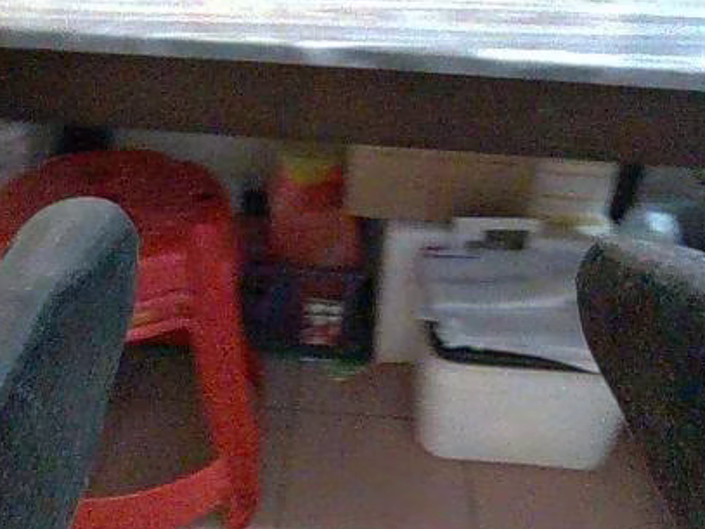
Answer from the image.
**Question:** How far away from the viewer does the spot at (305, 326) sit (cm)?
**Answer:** About 127.4 cm.

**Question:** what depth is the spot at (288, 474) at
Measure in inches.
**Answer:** About 42.7 in.

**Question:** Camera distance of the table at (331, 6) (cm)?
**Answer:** About 66.4 cm.

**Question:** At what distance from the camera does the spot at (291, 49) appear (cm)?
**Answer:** About 54.0 cm.

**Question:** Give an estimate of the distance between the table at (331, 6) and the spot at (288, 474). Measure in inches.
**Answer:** About 27.8 in.

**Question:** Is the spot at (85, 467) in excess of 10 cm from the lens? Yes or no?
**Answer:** No.

